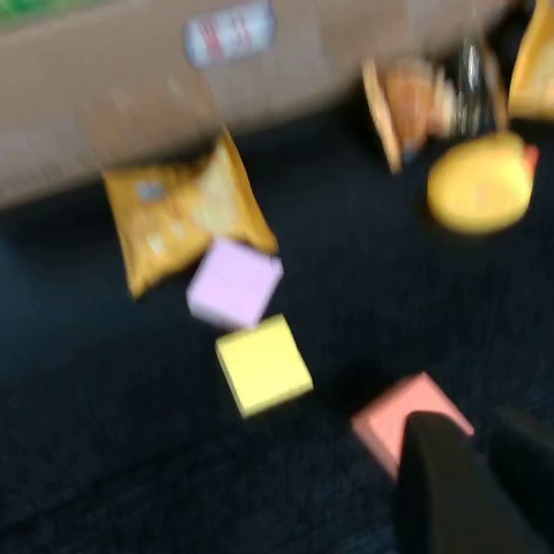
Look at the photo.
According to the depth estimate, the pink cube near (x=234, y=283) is 34 centimeters from the camera.
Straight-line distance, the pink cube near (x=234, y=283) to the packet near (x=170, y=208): 5 centimeters.
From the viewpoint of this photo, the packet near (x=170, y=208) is 35 centimeters away.
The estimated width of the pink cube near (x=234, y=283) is 4 centimeters.
